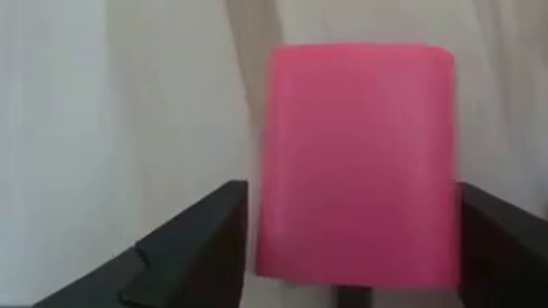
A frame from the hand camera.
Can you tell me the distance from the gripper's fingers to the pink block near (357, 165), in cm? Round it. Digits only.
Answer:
2
